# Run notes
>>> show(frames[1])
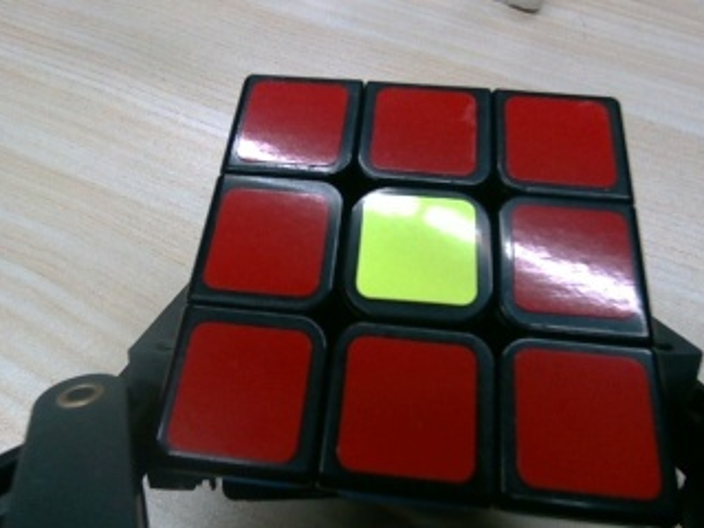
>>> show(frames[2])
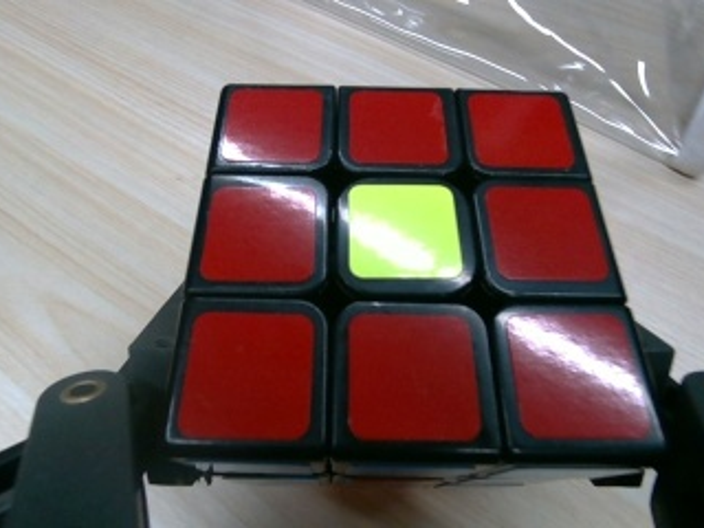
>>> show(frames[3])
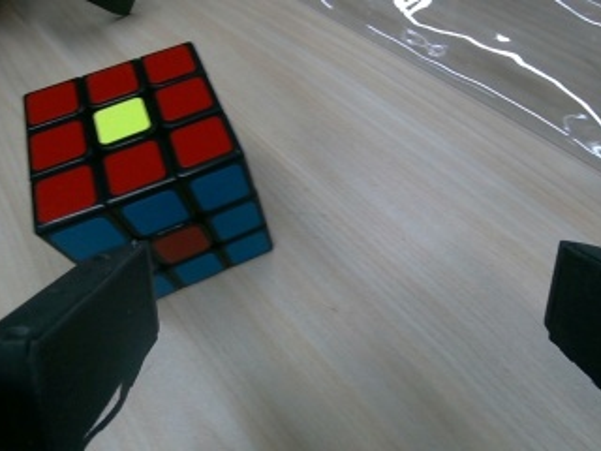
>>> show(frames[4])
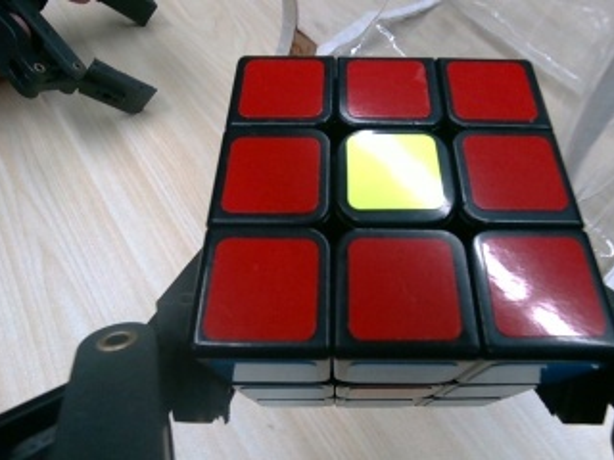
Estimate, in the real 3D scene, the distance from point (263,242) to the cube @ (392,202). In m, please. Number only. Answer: 0.021
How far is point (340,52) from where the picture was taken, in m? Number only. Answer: 0.321
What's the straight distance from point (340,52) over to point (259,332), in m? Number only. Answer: 0.306
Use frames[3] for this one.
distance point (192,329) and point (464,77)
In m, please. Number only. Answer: 0.168
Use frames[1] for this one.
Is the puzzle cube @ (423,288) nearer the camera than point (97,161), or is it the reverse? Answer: puzzle cube @ (423,288)
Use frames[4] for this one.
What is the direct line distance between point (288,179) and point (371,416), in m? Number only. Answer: 0.163
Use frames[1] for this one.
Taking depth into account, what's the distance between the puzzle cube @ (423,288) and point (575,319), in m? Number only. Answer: 0.017
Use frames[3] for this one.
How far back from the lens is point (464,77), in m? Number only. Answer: 0.195
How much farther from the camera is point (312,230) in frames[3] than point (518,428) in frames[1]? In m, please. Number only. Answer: 0.111
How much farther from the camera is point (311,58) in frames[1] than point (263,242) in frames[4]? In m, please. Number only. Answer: 0.086
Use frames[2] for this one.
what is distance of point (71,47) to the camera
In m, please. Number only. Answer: 0.197
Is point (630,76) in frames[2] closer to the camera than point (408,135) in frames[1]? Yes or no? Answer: No.
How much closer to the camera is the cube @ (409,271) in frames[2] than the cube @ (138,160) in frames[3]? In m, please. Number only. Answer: 0.056
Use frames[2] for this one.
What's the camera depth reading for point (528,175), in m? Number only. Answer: 0.064
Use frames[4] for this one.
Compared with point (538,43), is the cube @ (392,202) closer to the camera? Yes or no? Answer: Yes.
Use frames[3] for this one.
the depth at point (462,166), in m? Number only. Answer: 0.169
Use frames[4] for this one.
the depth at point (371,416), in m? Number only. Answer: 0.197
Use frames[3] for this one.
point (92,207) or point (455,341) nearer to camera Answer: point (92,207)
